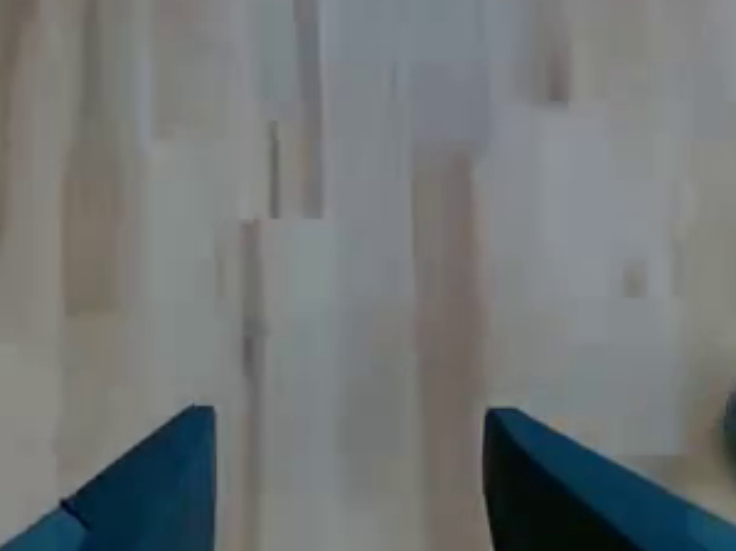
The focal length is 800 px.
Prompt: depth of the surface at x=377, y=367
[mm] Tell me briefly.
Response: 396 millimeters, roughly.

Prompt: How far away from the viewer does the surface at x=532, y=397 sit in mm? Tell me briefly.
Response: Roughly 400 millimeters from the viewpoint.

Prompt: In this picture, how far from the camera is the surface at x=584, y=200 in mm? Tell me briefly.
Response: 418 millimeters.

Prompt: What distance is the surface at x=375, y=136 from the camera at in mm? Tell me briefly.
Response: Somewhere near 417 millimeters.

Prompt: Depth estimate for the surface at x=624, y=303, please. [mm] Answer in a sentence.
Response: The depth is 411 millimeters.

